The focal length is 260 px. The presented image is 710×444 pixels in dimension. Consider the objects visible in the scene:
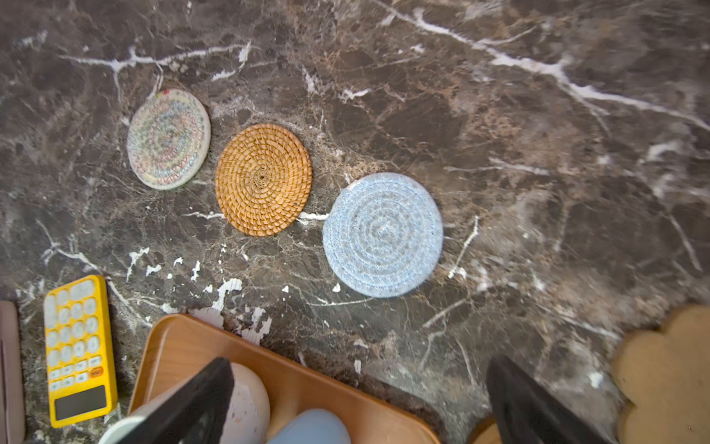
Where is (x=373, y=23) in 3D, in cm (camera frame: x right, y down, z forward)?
(1.8, -18.1, 25.5)

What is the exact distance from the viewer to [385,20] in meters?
0.25

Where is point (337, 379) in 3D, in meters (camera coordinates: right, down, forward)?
(-0.016, 0.137, 0.246)

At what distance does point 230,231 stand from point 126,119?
190 millimetres

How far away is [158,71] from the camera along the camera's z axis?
30.8 cm

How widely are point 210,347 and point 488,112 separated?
13.38 inches

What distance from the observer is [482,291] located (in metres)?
0.22

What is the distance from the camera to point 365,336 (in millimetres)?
242

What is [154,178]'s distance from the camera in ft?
0.96

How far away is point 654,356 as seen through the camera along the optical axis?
189 mm

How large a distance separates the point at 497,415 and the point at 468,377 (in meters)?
0.15

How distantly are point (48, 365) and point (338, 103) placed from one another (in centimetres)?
42.2

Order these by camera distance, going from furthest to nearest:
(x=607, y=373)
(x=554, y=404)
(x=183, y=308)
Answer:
(x=183, y=308) > (x=607, y=373) > (x=554, y=404)

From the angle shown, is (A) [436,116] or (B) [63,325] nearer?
(A) [436,116]

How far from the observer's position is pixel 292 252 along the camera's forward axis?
26.2 centimetres

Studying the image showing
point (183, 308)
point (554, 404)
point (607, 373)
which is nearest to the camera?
point (554, 404)

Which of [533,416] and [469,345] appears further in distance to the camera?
[469,345]

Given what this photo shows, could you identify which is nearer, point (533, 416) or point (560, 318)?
point (533, 416)

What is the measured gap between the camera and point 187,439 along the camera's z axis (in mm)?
76

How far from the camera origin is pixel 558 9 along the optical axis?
8.66 inches

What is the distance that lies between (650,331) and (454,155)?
7.49 inches

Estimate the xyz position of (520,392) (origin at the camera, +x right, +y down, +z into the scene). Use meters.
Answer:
(0.048, 0.046, 0.075)

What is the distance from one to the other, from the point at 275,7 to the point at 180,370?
0.37 metres
